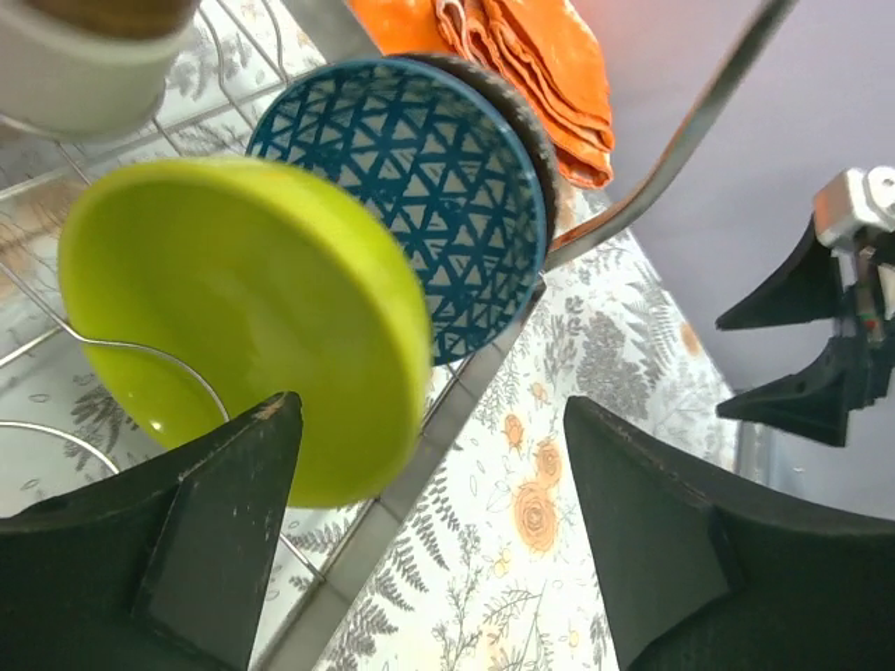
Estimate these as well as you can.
end effector approach distance the blue patterned bowl seen at (396,132): 11.6 cm
fingertips to the orange cloth seen at (536,42) along approach axis: 34.7 cm
the blue patterned bowl seen at (396,132) horizontal side vs hand: Left
